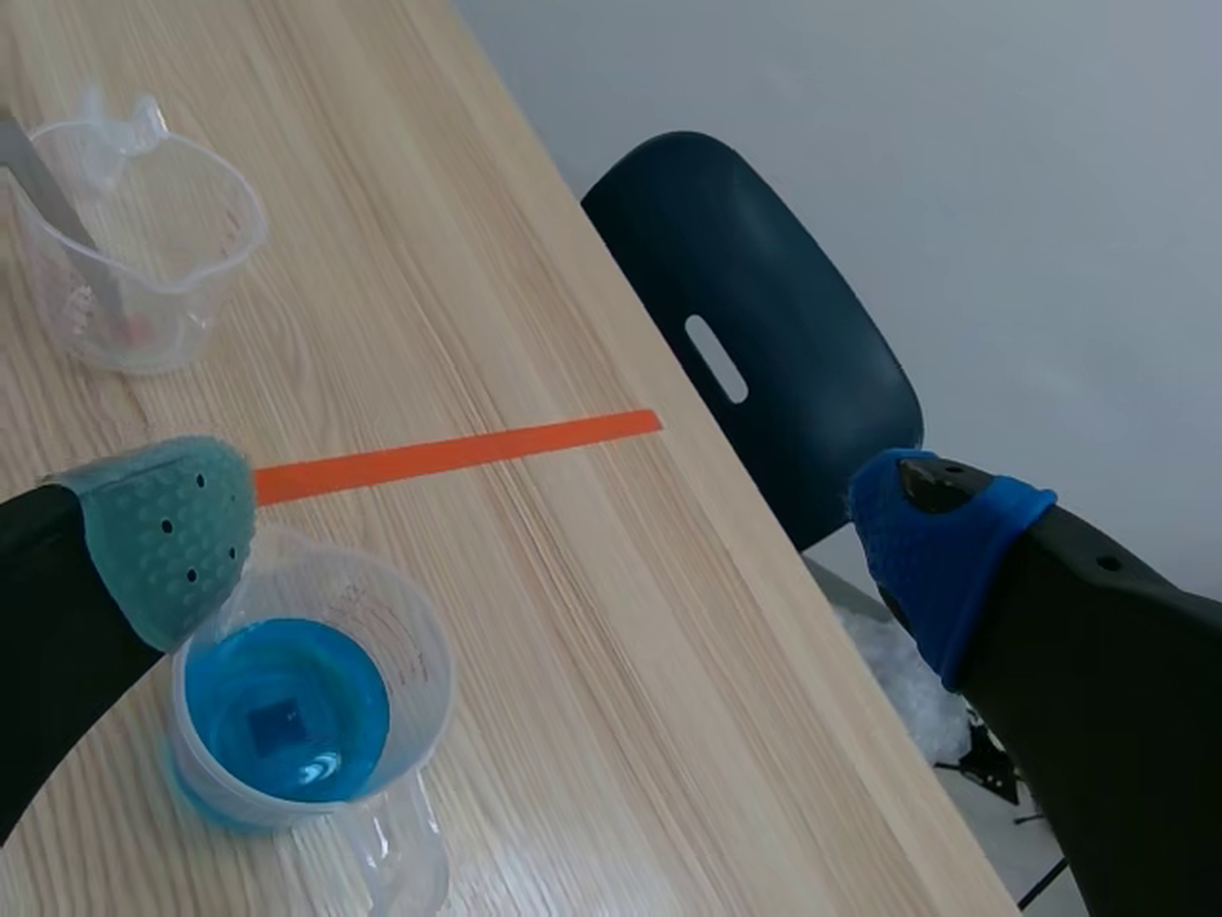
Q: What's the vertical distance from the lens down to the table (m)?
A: 0.347 meters
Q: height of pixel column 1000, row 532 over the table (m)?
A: 0.310 meters
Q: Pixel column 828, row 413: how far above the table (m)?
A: 0.029 meters
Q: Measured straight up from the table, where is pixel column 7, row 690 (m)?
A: 0.253 meters
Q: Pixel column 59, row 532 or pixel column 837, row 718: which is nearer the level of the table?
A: pixel column 837, row 718
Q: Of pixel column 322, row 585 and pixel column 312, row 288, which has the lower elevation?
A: pixel column 312, row 288
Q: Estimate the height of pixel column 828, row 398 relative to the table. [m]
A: 0.034 meters
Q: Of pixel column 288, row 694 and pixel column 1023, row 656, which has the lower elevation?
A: pixel column 288, row 694
